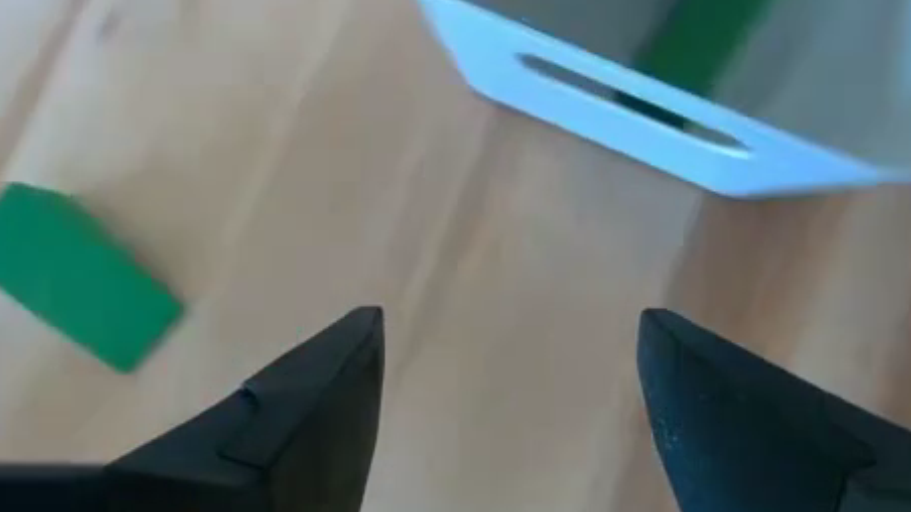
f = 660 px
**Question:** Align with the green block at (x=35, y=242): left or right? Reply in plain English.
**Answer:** Aligning the TCP with the green block at (x=35, y=242) requires a shift to the left.

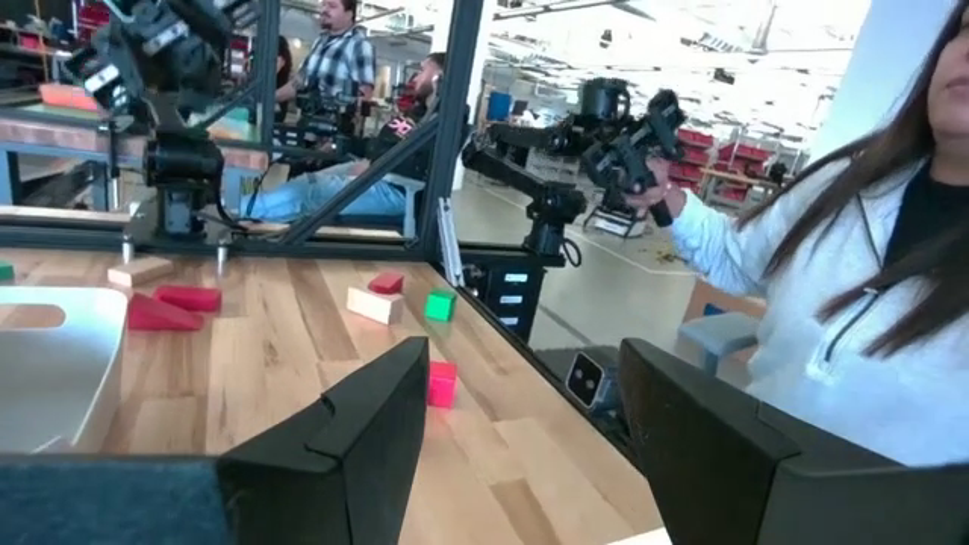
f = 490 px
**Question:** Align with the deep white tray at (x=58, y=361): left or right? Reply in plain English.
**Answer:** Aligning the TCP with the deep white tray at (x=58, y=361) requires a shift to the left.

